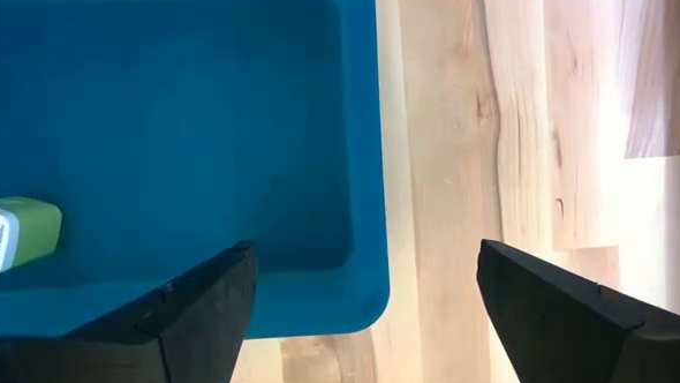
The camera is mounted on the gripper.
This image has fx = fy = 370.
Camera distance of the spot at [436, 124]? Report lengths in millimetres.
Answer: 229 mm.
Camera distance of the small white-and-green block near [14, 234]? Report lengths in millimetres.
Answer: 186 mm.
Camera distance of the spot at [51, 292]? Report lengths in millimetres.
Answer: 226 mm.
